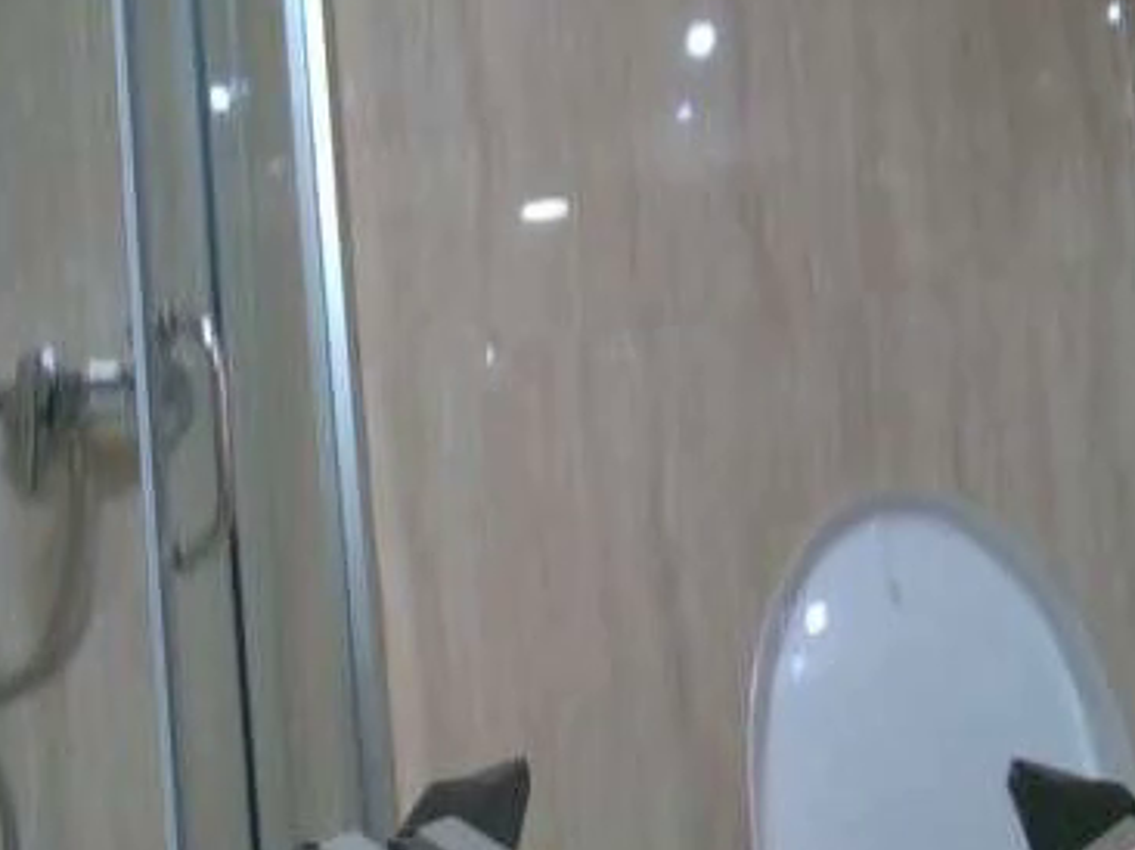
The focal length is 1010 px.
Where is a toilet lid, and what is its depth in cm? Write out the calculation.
Pixel: (919, 659)
Endpoints: (752, 699), (1108, 699)
Size in the image = 1108 - 752 = 356 px
Real size ≈ 36.1 cm
Distance from the camera = focal length · real size / size in the image = 1010 · 36.1 / 356 = 102.4 cm
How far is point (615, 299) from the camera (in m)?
1.288
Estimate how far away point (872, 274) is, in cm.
133.7
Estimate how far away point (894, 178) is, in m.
1.351
